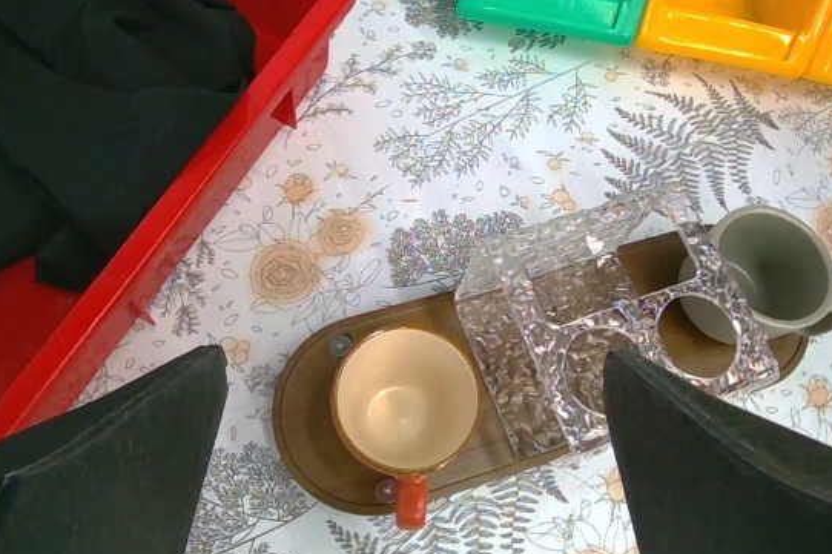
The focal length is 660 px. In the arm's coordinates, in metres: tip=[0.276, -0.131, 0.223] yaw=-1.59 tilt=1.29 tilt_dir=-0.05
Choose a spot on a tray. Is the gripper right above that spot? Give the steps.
Tray: pixel (333, 476)
Where the gripper would land: (385, 453)
Error right in the picture ≈ -0.022 m
Error up in the picture ≈ -0.003 m
Picture right, in the arm's axes = (cos(yaw), sin(yaw)) = (cos(-1.59), sin(-1.59)) = (-0.019, -1.000)
Picture up, in the arm's axes = (-sin(yaw), cos(yaw)) = (1.000, -0.019)
Move = error right × picture right + error up × picture up = -0.022 × (-0.019, -1.000) + (-0.003) × (1.000, -0.019) = (-0.003, 0.022) m
Goal = tip + move = (0.276, -0.131) + (-0.003, 0.022) = (0.273, -0.109) m
Length of the move = √((-0.003)² + 0.022²) = 0.022 m
Lined up (within 0.02 m)? 0.022 ≥ 0.02, so no
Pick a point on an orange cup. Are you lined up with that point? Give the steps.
Orange cup: pixel (406, 387)
Where the gripper would land: (385, 453)
Error right in the picture ≈ 0.008 m
Error up in the picture ≈ 0.028 m
Picture right, in the arm's axes = (cos(yaw), sin(yaw)) = (cos(-1.59), sin(-1.59)) = (-0.019, -1.000)
Picture up, in the arm's axes = (-sin(yaw), cos(yaw)) = (1.000, -0.019)
Move = error right × picture right + error up × picture up = 0.008 × (-0.019, -1.000) + 0.028 × (1.000, -0.019) = (0.028, -0.009) m
Goal = tip + move = (0.276, -0.131) + (0.028, -0.009) = (0.304, -0.140) m
Length of the move = √(0.028² + (-0.009)²) = 0.029 m
Lined up (within 0.02 m)? 0.029 ≥ 0.02, so no
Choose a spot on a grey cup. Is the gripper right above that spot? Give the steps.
Grey cup: pixel (777, 257)
Where the gripper would land: (385, 453)
Error right in the picture ≈ 0.210 m
Error up in the picture ≈ 0.111 m
Picture right, in the arm's axes = (cos(yaw), sin(yaw)) = (cos(-1.59), sin(-1.59)) = (-0.019, -1.000)
Picture up, in the arm's axes = (-sin(yaw), cos(yaw)) = (1.000, -0.019)
Move = error right × picture right + error up × picture up = 0.210 × (-0.019, -1.000) + 0.111 × (1.000, -0.019) = (0.107, -0.212) m
Goal = tip + move = (0.276, -0.131) + (0.107, -0.212) = (0.383, -0.343) m
Length of the move = √(0.107² + (-0.212)²) = 0.237 m
Lined up (within 0.02 m)? 0.237 ≥ 0.02, so no
